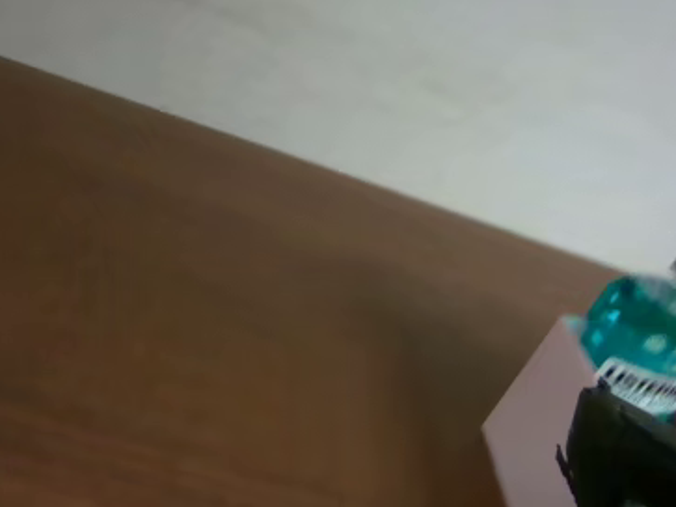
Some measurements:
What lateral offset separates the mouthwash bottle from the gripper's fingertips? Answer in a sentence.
The lateral shift required before the jaws line up with the mouthwash bottle is 18.3 cm to the right.

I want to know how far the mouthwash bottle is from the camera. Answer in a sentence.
Looking through the camera, the mouthwash bottle is about 28.5 cm away.

